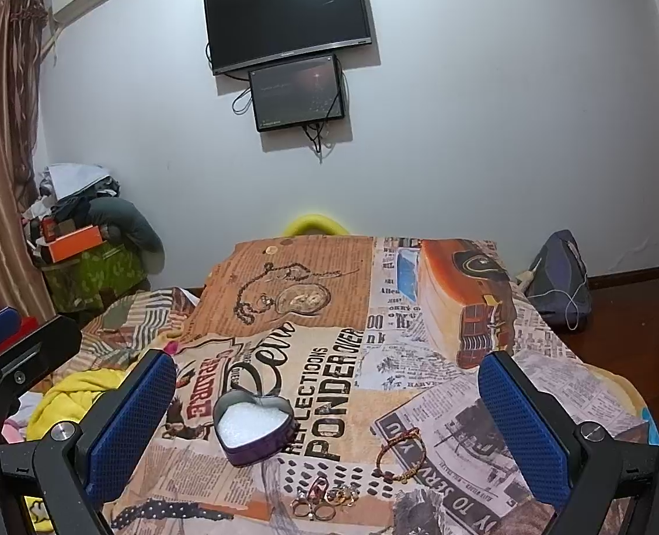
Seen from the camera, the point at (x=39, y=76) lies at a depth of 154.6 cm.
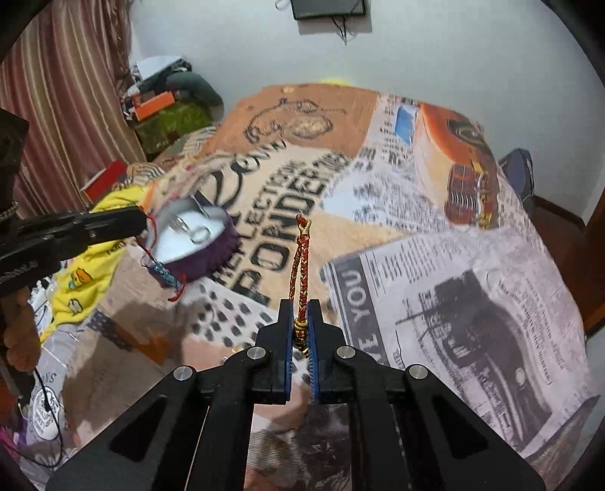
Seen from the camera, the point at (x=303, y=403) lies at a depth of 14.3 cm.
